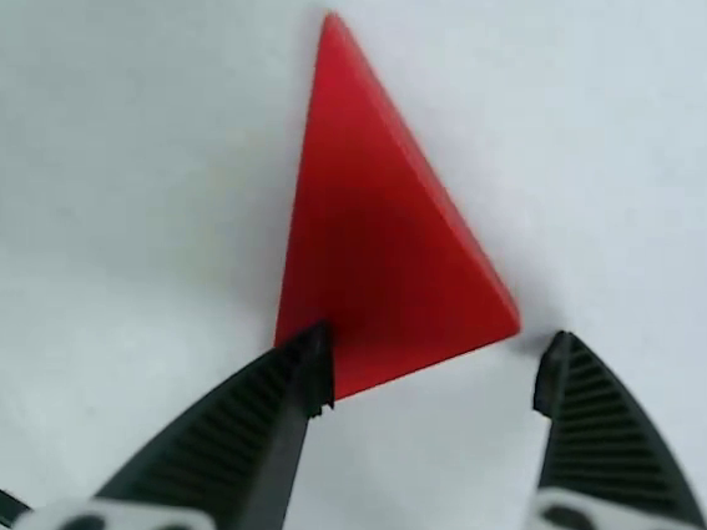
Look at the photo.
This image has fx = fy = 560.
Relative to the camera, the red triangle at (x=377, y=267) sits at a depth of twelve centimetres.
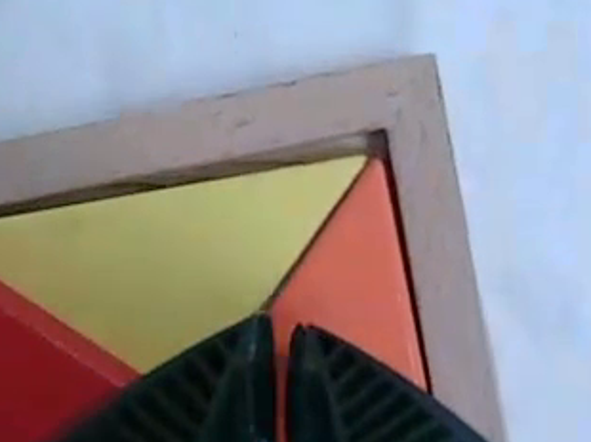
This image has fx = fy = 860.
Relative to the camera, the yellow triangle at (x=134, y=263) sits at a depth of thirteen centimetres.
